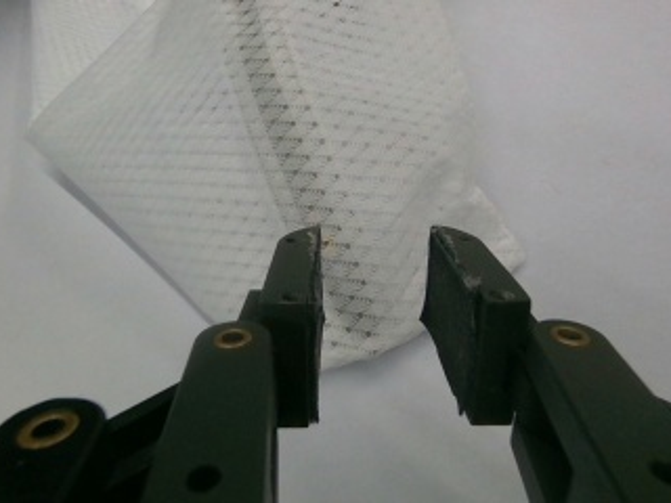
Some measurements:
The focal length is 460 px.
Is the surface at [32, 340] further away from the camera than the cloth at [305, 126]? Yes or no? yes
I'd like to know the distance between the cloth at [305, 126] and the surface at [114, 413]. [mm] 139 mm
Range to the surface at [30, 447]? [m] 0.055 m
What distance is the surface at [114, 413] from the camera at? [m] 0.186 m
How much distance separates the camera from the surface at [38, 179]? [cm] 26.5 cm
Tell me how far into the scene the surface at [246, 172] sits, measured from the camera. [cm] 18.6 cm
